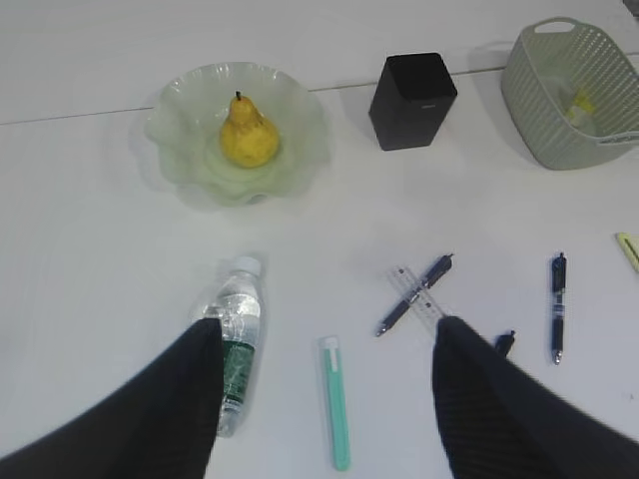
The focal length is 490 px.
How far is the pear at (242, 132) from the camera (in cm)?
58.0
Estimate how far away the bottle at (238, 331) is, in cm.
50.3
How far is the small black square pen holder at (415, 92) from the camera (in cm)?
65.0
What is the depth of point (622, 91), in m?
0.71
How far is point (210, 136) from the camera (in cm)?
65.1
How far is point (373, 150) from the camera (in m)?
0.68
